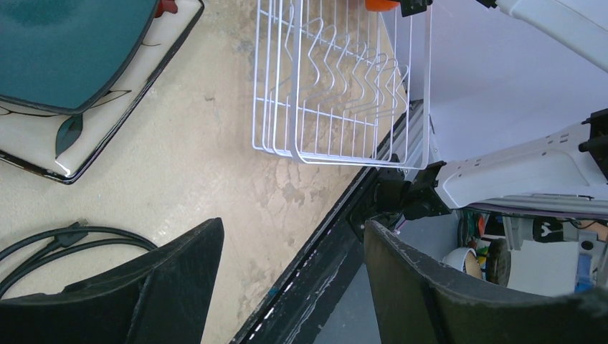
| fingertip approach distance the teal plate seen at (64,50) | 5.3in |
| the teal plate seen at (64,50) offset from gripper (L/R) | 6.7in to the left |
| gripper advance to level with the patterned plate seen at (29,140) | 3.3in |
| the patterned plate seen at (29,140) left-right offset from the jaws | 7.6in to the left |
